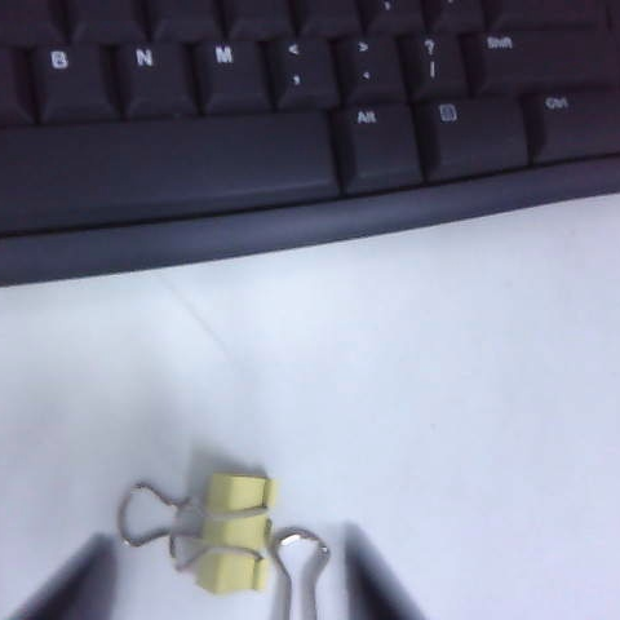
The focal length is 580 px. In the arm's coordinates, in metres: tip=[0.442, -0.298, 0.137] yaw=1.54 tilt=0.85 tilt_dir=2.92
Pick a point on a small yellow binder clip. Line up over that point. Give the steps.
Small yellow binder clip: at (234, 531)
Where the gripper would land: (202, 532)
Error right in the image ≈ 0.008 m
Error up in the image ≈ 0.000 m
Image right, in the arm's axes = (cos(yaw), sin(yaw)) = (cos(1.54), sin(1.54)) = (0.031, 1.000)
Image up, in the arm's axes = (-sin(yaw), cos(yaw)) = (-1.000, 0.031)
Move = error right × image right + error up × image up = 0.008 × (0.031, 1.000) + 0.000 × (-1.000, 0.031) = (0.000, 0.008) m
New position = tip + move = (0.442, -0.298) + (0.000, 0.008) = (0.442, -0.290) m
Length of the move = √(0.000² + 0.008²) = 0.008 m
Lined up before moving (within 0.02 m)? 0.008 < 0.02, so yes
